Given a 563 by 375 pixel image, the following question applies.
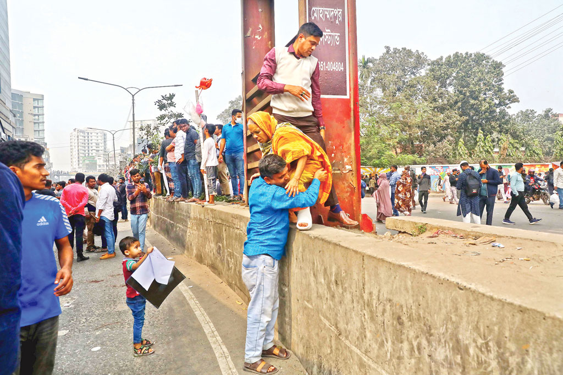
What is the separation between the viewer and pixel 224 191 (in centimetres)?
950

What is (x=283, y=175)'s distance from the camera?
3.12 m

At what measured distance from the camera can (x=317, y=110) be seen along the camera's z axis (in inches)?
164

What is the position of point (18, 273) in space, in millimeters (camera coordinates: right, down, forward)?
(-994, 323, 1350)

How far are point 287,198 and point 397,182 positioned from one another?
872 centimetres

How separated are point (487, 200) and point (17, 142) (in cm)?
878

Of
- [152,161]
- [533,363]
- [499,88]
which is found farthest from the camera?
[499,88]

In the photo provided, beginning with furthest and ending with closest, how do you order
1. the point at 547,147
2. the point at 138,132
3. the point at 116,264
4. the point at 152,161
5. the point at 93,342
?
the point at 547,147 > the point at 138,132 > the point at 152,161 > the point at 116,264 > the point at 93,342

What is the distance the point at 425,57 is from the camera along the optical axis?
4603cm

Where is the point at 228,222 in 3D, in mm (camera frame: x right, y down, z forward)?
(-752, 495, 5066)

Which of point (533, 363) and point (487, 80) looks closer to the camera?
point (533, 363)

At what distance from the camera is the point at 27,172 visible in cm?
213

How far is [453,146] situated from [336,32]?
37.9 m

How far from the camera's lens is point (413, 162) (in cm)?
3334

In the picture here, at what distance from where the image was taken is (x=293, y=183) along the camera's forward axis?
309 cm

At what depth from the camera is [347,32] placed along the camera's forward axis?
185 inches

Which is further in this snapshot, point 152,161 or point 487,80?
point 487,80

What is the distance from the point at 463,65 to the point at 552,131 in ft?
125

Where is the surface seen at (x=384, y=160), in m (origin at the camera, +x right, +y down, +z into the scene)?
(8.79, -2.33, 30.62)

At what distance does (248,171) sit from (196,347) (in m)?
3.12

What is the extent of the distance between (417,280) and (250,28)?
539cm

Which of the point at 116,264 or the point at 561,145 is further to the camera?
the point at 561,145

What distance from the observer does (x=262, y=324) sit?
10.1ft
